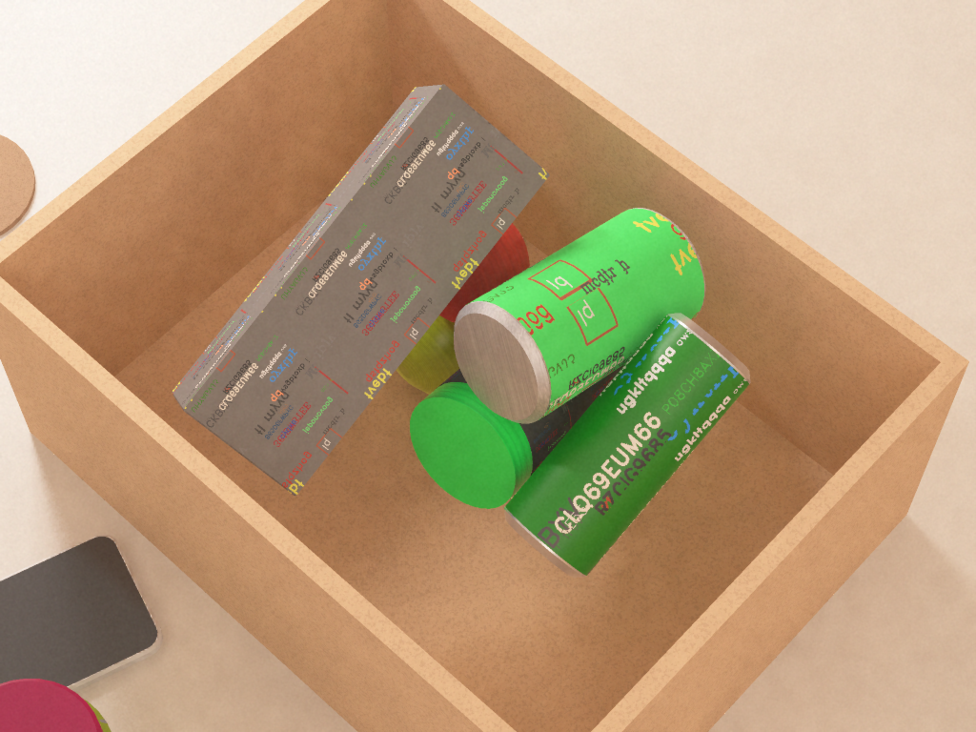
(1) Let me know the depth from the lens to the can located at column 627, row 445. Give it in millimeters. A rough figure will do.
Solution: 978
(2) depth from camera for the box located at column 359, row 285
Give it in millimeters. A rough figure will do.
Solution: 992
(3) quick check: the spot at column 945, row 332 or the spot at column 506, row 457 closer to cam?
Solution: spot at column 506, row 457
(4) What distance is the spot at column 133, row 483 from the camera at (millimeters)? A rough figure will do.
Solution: 1059
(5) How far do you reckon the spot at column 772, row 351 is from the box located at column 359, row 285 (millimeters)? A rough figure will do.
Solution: 245
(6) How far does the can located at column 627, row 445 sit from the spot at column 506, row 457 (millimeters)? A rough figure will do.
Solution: 66
